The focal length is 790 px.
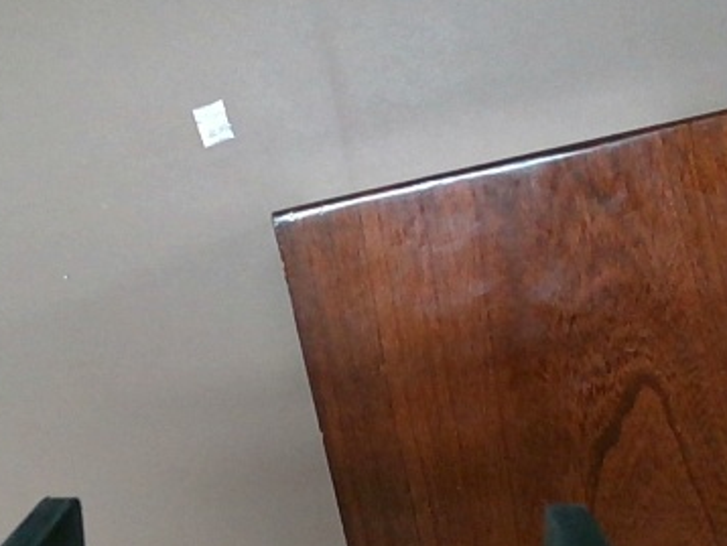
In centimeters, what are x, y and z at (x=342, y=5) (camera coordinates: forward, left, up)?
(56.8, 1.6, 19.2)

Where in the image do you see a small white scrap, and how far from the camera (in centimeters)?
(216, 126), 57.7 centimeters

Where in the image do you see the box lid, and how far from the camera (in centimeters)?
(600, 402), 38.2 centimeters

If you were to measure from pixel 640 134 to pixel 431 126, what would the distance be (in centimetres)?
22.2

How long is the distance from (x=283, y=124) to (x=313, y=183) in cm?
4.8

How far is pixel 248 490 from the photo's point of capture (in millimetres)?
604

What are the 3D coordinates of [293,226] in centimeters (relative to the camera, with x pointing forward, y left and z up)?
(37.7, 3.4, 2.2)

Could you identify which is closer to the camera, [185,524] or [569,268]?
[569,268]

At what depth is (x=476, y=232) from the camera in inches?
14.80

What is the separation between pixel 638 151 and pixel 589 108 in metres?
0.212

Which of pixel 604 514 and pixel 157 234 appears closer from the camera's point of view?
pixel 604 514

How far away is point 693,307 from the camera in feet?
1.238

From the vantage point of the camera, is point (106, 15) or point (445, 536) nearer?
point (445, 536)

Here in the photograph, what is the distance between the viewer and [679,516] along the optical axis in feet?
1.270

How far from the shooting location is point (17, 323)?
59.5cm

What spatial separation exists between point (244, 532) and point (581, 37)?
1.460 feet

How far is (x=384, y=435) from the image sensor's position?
15.18 inches

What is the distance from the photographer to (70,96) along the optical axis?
577 mm

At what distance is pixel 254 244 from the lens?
58.6 cm
